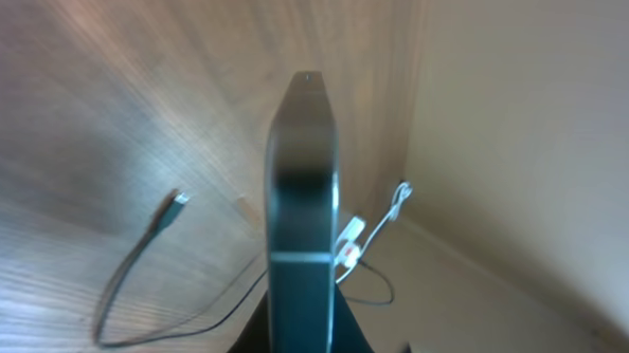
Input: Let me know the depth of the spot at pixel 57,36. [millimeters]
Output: Somewhere near 158 mm.
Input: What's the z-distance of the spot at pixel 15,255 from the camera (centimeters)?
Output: Roughly 19.5 cm.
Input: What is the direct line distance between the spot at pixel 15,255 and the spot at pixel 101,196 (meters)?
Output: The distance is about 0.055 m.
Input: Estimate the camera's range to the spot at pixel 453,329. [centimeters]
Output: Roughly 100.3 cm.
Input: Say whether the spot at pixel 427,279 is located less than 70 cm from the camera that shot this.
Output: no
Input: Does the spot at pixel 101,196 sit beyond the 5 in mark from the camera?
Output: yes
